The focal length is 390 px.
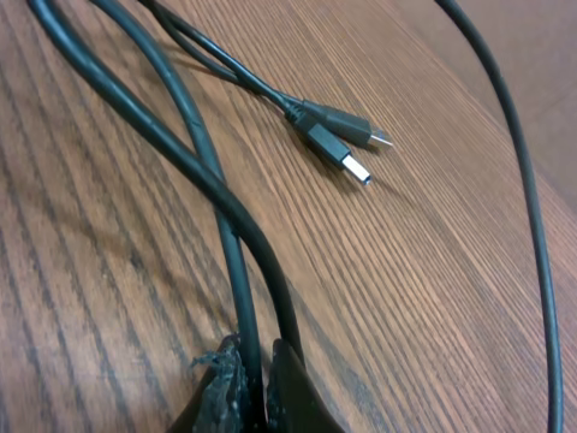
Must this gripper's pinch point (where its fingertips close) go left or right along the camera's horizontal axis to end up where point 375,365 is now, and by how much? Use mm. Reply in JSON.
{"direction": "right", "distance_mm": 34}

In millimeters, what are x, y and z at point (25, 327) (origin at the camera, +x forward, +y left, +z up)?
(87, 61, -26)

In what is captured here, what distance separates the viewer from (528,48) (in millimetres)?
307

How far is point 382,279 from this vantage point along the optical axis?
154 millimetres

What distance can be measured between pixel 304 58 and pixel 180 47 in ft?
0.27

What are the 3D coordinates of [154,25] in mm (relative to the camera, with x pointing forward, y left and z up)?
(178, 63, 89)

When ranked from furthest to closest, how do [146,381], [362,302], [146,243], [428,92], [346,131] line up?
1. [428,92]
2. [346,131]
3. [362,302]
4. [146,243]
5. [146,381]

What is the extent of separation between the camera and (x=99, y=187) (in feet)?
0.38

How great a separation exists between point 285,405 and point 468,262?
153 mm

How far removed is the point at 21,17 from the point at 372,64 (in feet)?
0.68

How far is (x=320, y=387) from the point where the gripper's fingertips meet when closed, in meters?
0.03

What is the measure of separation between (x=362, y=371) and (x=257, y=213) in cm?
6.3

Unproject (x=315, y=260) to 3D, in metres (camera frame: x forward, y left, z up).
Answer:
(0.143, -0.010, -0.016)

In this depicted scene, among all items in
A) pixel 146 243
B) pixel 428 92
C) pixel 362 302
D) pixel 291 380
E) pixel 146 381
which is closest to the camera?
pixel 291 380

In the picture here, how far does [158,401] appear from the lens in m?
0.09

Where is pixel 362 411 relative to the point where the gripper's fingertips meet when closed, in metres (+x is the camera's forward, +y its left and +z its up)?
(0.023, -0.028, -0.024)

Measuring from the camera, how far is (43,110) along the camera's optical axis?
0.404 ft

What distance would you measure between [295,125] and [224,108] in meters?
0.03

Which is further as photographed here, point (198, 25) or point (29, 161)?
point (198, 25)

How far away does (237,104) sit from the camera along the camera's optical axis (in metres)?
0.17

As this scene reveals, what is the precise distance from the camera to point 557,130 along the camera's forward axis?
0.30 m

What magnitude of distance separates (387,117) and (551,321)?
0.436ft

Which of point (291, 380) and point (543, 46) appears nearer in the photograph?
point (291, 380)

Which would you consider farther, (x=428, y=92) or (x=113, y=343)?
(x=428, y=92)

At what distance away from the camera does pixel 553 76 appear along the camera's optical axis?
297mm

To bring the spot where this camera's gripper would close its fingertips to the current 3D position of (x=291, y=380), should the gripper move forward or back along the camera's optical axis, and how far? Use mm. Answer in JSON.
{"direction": "back", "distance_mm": 25}

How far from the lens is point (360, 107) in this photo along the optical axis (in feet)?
0.74
